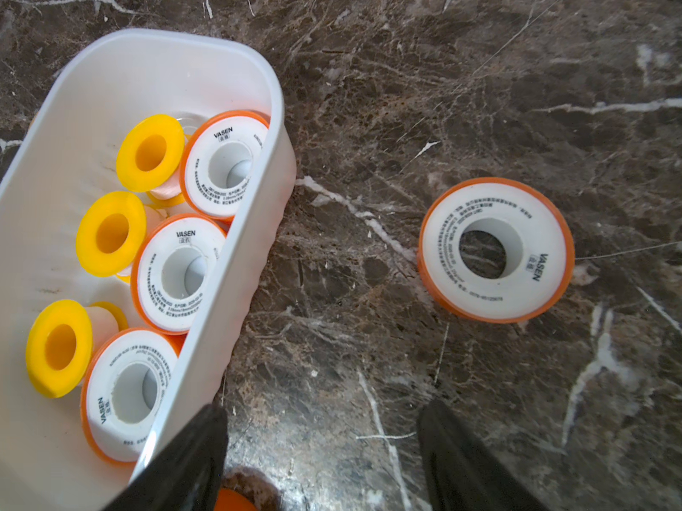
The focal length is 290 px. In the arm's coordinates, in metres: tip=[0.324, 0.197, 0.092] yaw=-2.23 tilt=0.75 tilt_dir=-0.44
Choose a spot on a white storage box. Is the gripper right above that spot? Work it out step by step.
White storage box: pixel (4, 437)
Where the gripper would land: (350, 381)
Offset right in the picture ≈ -0.191 m
Offset up in the picture ≈ -0.029 m
Picture right, in the arm's axes = (cos(yaw), sin(yaw)) = (cos(-2.23), sin(-2.23)) = (-0.612, -0.790)
Picture up, in the arm's axes = (-sin(yaw), cos(yaw)) = (0.790, -0.612)
Move = offset right × picture right + offset up × picture up = -0.191 × (-0.612, -0.790) + (-0.029) × (0.790, -0.612) = (0.094, 0.169) m
Goal = tip + move = (0.324, 0.197) + (0.094, 0.169) = (0.418, 0.366) m
Distance to move = √(0.094² + 0.169²) = 0.193 m
Lined up (within 0.02 m)? 0.193 ≥ 0.02, so no
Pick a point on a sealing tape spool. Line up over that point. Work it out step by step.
Sealing tape spool: pixel (498, 206)
Where the gripper would land: (350, 381)
Offset right in the picture ≈ 0.084 m
Offset up in the picture ≈ 0.088 m
Picture right, in the arm's axes = (cos(yaw), sin(yaw)) = (cos(-2.23), sin(-2.23)) = (-0.612, -0.790)
Picture up, in the arm's axes = (-sin(yaw), cos(yaw)) = (0.790, -0.612)
Move = offset right × picture right + offset up × picture up = 0.084 × (-0.612, -0.790) + 0.088 × (0.790, -0.612) = (0.018, -0.120) m
Goal = tip + move = (0.324, 0.197) + (0.018, -0.120) = (0.342, 0.077) m
Distance to move = √(0.018² + (-0.120)²) = 0.121 m
Already lined up (within 0.02 m)? 0.121 ≥ 0.02, so no
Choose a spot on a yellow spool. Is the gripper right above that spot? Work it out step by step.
Yellow spool: pixel (72, 328)
Where the gripper would land: (350, 381)
Offset right in the picture ≈ -0.188 m
Offset up in the picture ≈ 0.027 m
Picture right, in the arm's axes = (cos(yaw), sin(yaw)) = (cos(-2.23), sin(-2.23)) = (-0.612, -0.790)
Picture up, in the arm's axes = (-sin(yaw), cos(yaw)) = (0.790, -0.612)
Move = offset right × picture right + offset up × picture up = -0.188 × (-0.612, -0.790) + 0.027 × (0.790, -0.612) = (0.136, 0.132) m
Goal = tip + move = (0.324, 0.197) + (0.136, 0.132) = (0.460, 0.329) m
Distance to move = √(0.136² + 0.132²) = 0.190 m
Lined up (within 0.02 m)? 0.190 ≥ 0.02, so no
